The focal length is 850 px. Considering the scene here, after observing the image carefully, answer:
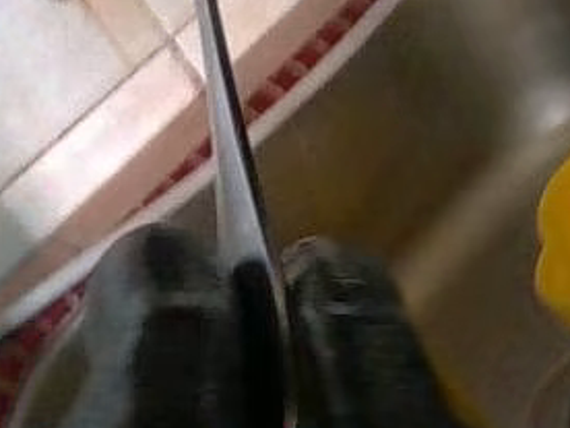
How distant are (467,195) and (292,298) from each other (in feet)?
1.417

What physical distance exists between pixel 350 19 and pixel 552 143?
0.467ft

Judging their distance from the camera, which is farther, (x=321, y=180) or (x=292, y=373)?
(x=321, y=180)

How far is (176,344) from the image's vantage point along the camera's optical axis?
72 mm

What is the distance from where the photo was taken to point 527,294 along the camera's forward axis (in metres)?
0.446

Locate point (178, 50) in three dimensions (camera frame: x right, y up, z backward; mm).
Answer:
(-65, 99, -505)

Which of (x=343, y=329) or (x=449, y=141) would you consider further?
(x=449, y=141)

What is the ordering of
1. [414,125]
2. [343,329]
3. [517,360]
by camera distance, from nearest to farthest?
1. [343,329]
2. [517,360]
3. [414,125]

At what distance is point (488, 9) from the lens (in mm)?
489

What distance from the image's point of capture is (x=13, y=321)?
0.379m

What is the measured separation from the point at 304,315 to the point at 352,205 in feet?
1.265

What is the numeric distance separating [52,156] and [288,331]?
408mm

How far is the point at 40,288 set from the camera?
38.6cm

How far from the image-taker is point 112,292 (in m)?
0.086

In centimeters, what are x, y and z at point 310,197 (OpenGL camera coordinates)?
(1.3, 0.8, -44.8)

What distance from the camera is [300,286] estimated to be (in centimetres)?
8.4

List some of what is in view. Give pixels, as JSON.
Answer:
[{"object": "utensil", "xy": [228, 154]}]

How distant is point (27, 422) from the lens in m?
0.343
